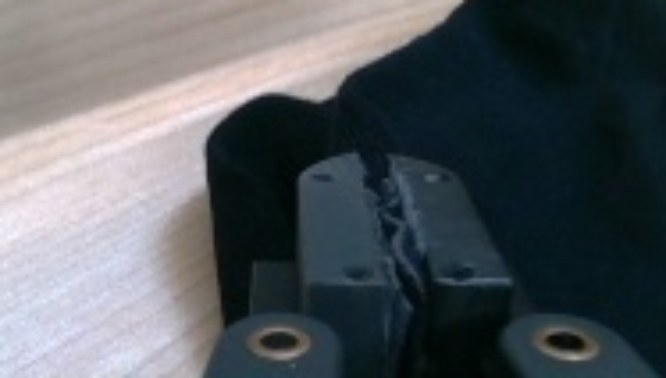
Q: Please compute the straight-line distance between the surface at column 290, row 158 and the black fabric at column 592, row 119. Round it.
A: 8 cm
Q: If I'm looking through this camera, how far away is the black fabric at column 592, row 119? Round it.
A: 18 cm
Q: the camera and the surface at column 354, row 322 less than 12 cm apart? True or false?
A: true
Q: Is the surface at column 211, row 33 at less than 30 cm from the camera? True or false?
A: true
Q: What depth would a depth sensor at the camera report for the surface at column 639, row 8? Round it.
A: 20 cm
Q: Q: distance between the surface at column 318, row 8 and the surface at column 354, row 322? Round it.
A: 13 cm
